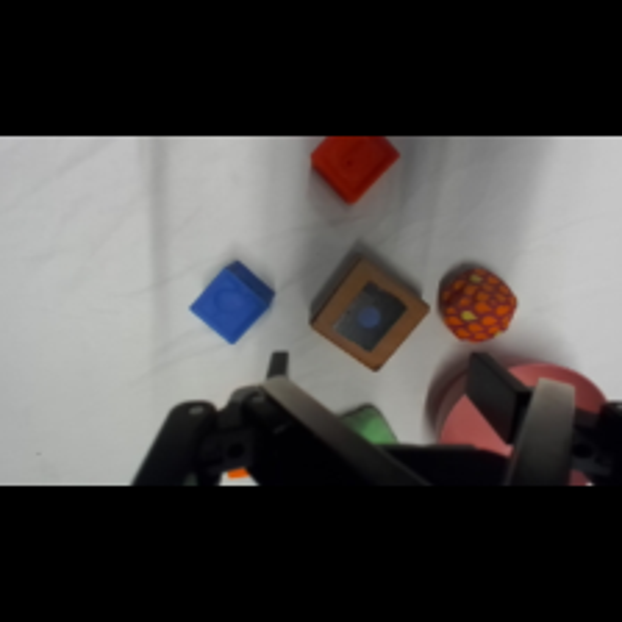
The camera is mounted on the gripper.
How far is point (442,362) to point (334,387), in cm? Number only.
12.9
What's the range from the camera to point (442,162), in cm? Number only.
33.5
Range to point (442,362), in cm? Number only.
38.9
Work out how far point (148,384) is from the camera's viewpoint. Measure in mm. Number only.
402
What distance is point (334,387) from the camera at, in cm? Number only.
40.0
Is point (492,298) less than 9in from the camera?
nope
